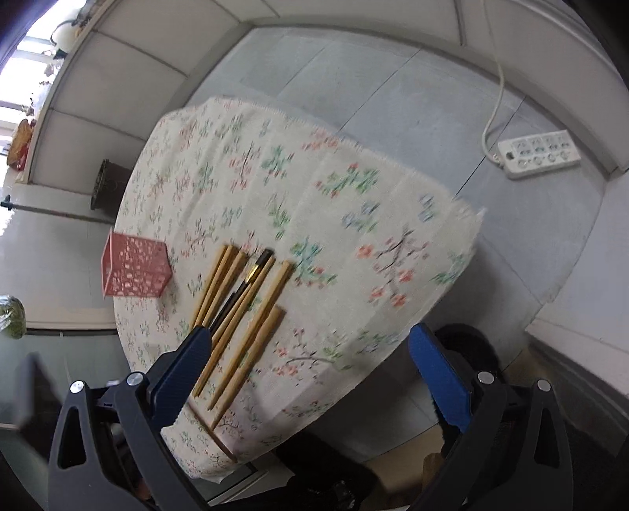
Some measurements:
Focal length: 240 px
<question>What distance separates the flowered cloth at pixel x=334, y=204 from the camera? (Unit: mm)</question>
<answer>The camera is separated from the flowered cloth at pixel x=334, y=204 by 202 millimeters.</answer>
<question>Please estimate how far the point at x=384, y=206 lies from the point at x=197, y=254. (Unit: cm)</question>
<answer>The distance of the point at x=384, y=206 from the point at x=197, y=254 is about 23.8 centimeters.</answer>
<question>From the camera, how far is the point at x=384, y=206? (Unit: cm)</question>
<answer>From where the picture was taken, the point at x=384, y=206 is about 18.1 centimeters away.</answer>
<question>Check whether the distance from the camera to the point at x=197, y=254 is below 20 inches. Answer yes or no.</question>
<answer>Yes.</answer>
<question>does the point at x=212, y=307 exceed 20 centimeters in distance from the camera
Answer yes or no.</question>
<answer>Yes.</answer>
